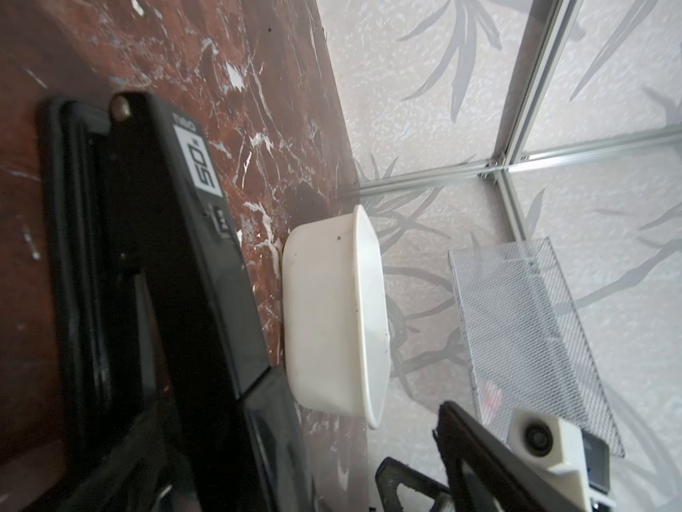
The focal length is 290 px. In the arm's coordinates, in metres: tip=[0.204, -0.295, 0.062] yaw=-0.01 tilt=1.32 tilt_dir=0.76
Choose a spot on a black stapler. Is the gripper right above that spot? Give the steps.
Black stapler: at (158, 266)
Going straight down, the gripper lands at: (296, 420)
Gap right in the image ~ -0.039 m
Gap up in the image ~ 0.042 m
Image right, in the arm's axes = (cos(yaw), sin(yaw)) = (cos(-0.01), sin(-0.01)) = (1.000, -0.010)
Image up, in the arm's axes = (-sin(yaw), cos(yaw)) = (0.010, 1.000)
Move = gap right * image right + gap up * image up = -0.039 * (1.000, -0.010) + 0.042 * (0.010, 1.000) = (-0.039, 0.042) m
Goal = tip + move = (0.204, -0.295) + (-0.039, 0.042) = (0.165, -0.253) m
Length of the move = sqrt((-0.039)**2 + 0.042**2) = 0.057 m
Lined up (within 0.02 m)? 0.057 >= 0.02, so no
